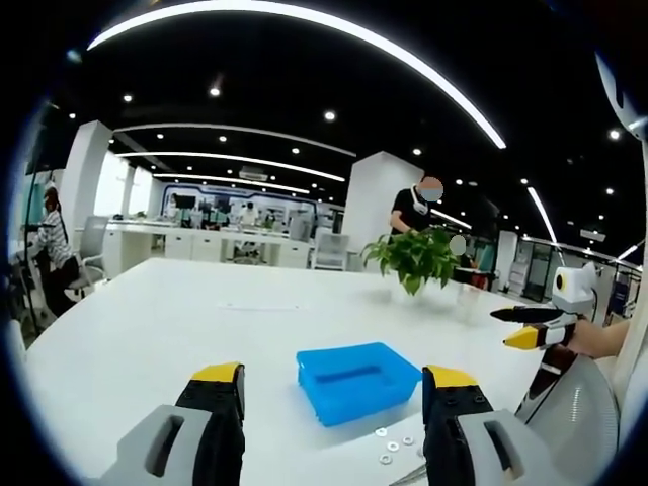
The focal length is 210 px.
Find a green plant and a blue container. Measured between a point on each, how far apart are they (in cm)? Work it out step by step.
Green plant: at (421, 257), depth ≈ 72.6 cm
Blue container: at (349, 384), depth ≈ 31.3 cm
Difference in the image plane ≈ 36.1 cm
Depth difference = 72.6 − 31.3 = 41.3 cm
Total distance = √(difference in the image plane² + depth difference²) = √(36.1² + 41.3²) = 54.9 cm
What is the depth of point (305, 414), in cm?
23.4
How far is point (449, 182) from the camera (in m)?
3.69
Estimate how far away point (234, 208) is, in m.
4.88
